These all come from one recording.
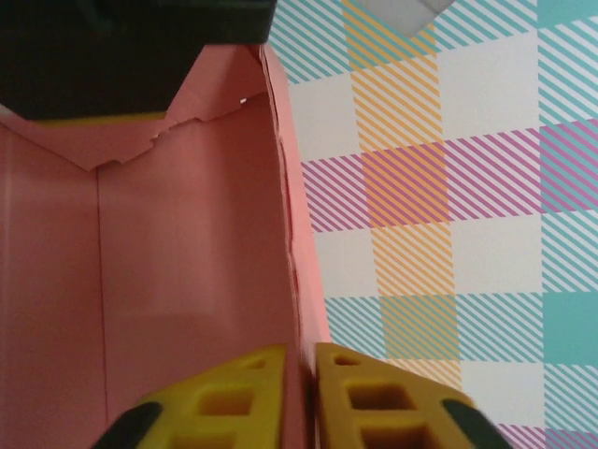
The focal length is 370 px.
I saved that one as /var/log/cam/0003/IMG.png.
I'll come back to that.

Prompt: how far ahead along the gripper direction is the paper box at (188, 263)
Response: 0.061 meters

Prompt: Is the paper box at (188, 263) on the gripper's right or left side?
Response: left

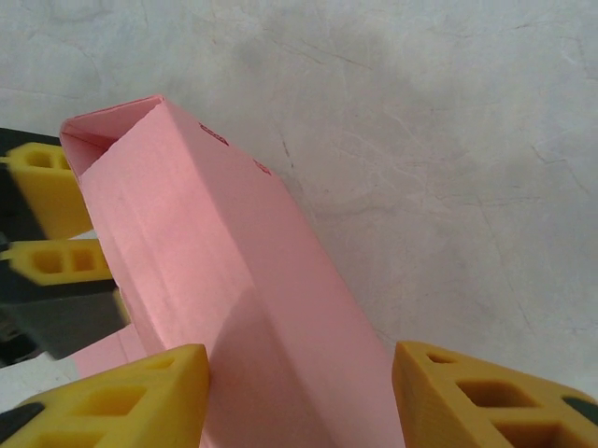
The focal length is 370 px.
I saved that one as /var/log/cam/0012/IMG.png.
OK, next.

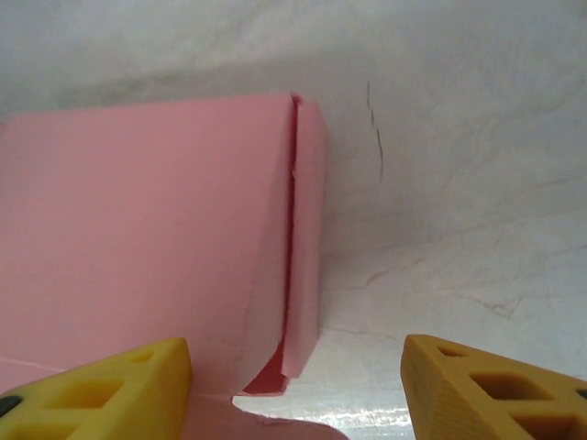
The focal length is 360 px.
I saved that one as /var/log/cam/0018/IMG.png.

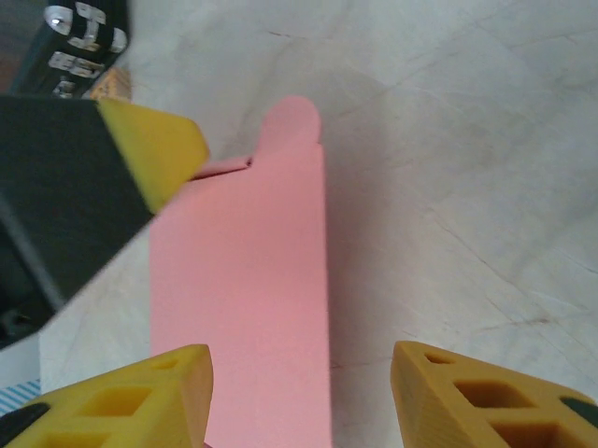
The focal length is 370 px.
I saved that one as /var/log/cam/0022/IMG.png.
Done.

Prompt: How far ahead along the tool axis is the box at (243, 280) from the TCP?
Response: 0.080 meters

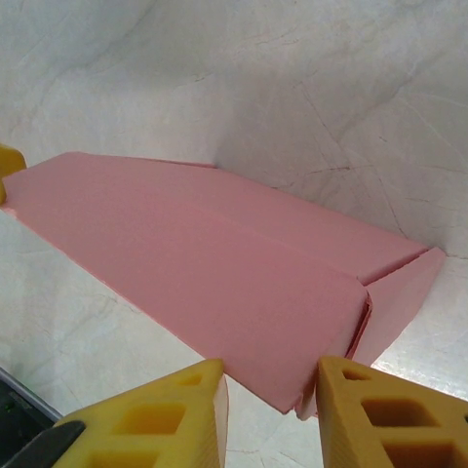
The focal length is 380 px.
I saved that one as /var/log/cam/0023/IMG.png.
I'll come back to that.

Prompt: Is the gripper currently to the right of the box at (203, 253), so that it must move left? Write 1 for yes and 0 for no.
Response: 1

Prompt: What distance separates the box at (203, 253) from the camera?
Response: 0.118 meters

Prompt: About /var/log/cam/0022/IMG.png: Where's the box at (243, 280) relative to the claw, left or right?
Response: left

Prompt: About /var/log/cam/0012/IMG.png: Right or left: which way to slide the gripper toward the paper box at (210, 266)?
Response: left

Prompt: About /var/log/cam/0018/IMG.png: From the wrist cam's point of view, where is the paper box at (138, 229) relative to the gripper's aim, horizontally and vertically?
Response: left by 0.053 meters, up by 0.016 meters

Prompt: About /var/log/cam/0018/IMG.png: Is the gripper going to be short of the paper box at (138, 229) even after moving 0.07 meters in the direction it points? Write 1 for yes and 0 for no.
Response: 0

